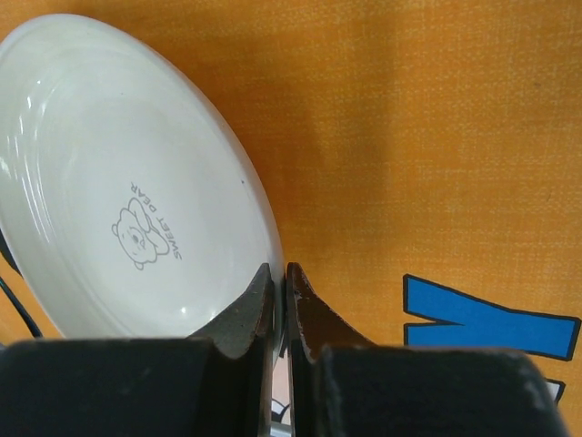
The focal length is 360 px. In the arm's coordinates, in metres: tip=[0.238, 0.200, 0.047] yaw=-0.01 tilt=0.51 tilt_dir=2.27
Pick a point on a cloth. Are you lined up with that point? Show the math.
Cloth: at (409, 131)
Spot straight below the gripper: (304, 233)
Offset right in the picture ≈ 0.041 m
Offset up in the picture ≈ 0.055 m
Picture right, in the arm's axes = (cos(yaw), sin(yaw)) = (cos(-0.01), sin(-0.01)) = (1.000, -0.010)
Picture up, in the arm's axes = (-sin(yaw), cos(yaw)) = (0.010, 1.000)
Move = offset right * picture right + offset up * picture up = 0.041 * (1.000, -0.010) + 0.055 * (0.010, 1.000) = (0.042, 0.055) m
New position = tip + move = (0.238, 0.200) + (0.042, 0.055) = (0.280, 0.255) m
Length of the move = sqrt(0.042^2 + 0.055^2) = 0.069 m
Lined up (within 0.02 m)? 0.069 >= 0.02, so no
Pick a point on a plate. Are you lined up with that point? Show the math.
Plate: at (138, 222)
Spot straight below the gripper: (304, 233)
Offset right in the picture ≈ -0.089 m
Offset up in the picture ≈ -0.003 m
Picture right, in the arm's axes = (cos(yaw), sin(yaw)) = (cos(-0.01), sin(-0.01)) = (1.000, -0.010)
Picture up, in the arm's axes = (-sin(yaw), cos(yaw)) = (0.010, 1.000)
Move = offset right * picture right + offset up * picture up = -0.089 * (1.000, -0.010) + (-0.003) * (0.010, 1.000) = (-0.089, -0.002) m
New position = tip + move = (0.238, 0.200) + (-0.089, -0.002) = (0.149, 0.198) m
Length of the move = sqrt((-0.089)^2 + (-0.002)^2) = 0.089 m
Lined up (within 0.02 m)? 0.089 >= 0.02, so no
